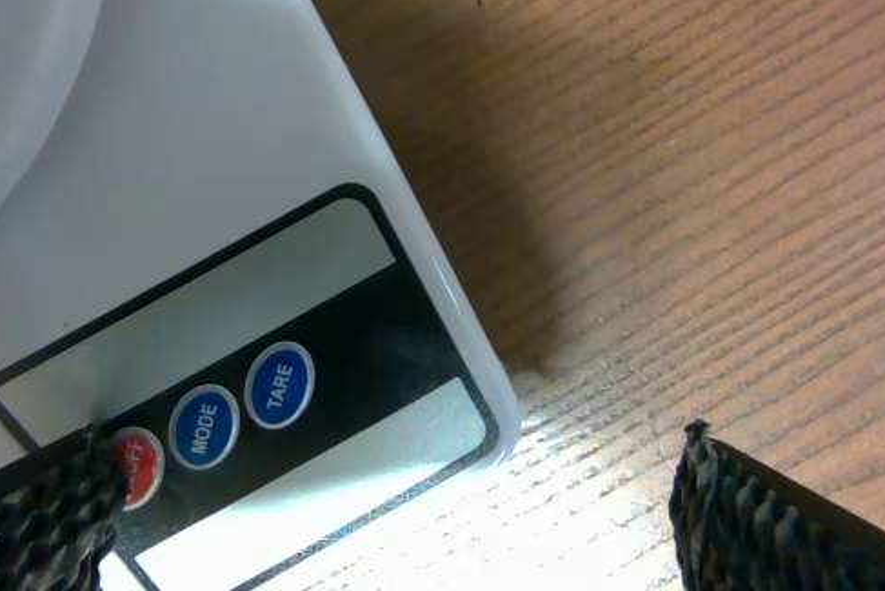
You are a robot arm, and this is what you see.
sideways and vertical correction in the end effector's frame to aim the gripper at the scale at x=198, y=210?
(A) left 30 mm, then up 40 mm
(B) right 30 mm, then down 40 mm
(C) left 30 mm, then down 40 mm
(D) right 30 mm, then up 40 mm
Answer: A
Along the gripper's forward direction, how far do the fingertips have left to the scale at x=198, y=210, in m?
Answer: 0.013 m
